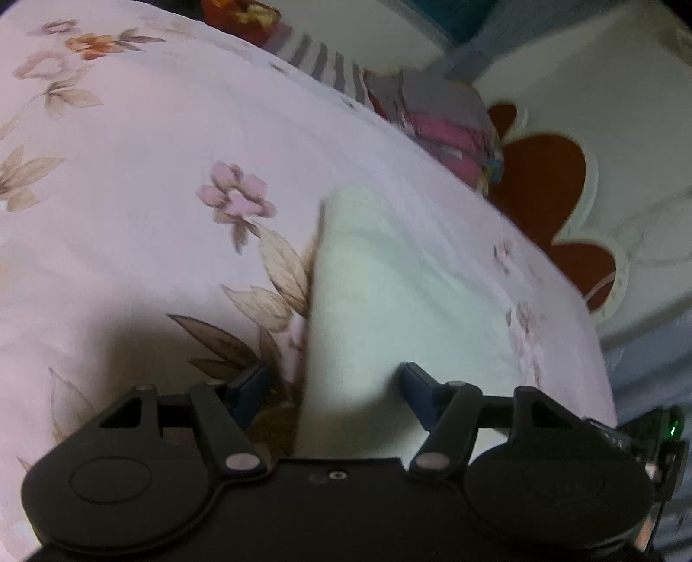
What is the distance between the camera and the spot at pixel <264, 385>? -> 5.2 inches or so.
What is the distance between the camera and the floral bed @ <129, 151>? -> 5.6 inches or so.
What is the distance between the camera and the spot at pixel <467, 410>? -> 3.3 inches or so.
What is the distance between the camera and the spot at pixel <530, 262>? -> 21.2 inches or so.
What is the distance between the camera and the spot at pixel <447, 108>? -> 46.2 inches or so.
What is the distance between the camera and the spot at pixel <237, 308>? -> 6.0 inches or so.
